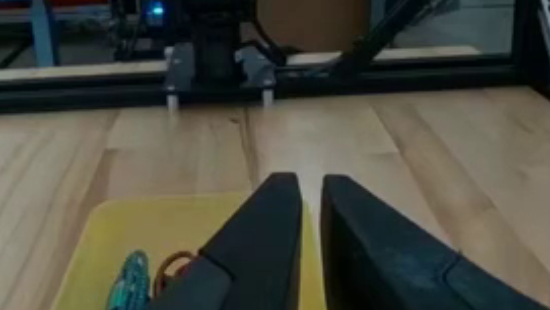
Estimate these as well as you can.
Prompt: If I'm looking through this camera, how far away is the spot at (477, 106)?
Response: 715 millimetres, roughly.

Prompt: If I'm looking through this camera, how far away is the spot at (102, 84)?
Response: 783 millimetres, roughly.

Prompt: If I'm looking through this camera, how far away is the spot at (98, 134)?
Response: 671 millimetres, roughly.

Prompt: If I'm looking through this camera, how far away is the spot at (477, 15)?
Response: 3301 millimetres, roughly.

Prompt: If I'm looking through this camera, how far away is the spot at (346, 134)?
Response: 652 millimetres, roughly.

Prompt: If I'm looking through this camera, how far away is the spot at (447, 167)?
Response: 580 millimetres, roughly.

